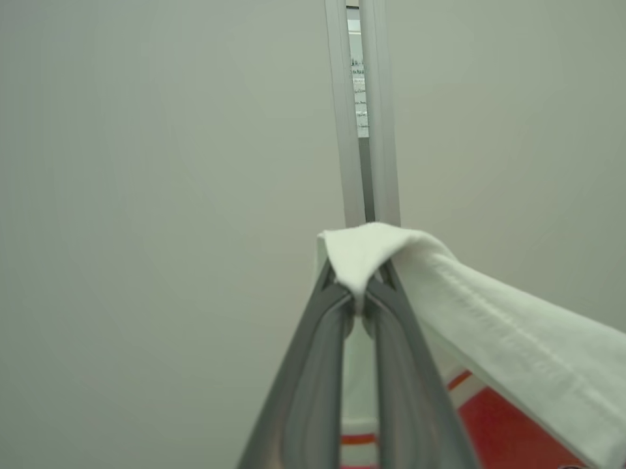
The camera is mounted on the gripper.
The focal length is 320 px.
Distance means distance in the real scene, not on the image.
From the point at (110,102), how far is the point at (15,437)?
43.1 centimetres.
Need depth of the point at (601,270) from the camera.
51.7 centimetres.
Distance of the point at (280,212) from the lens?
43.0 centimetres.
Give me the depth of the point at (403,88).
43.2 centimetres.
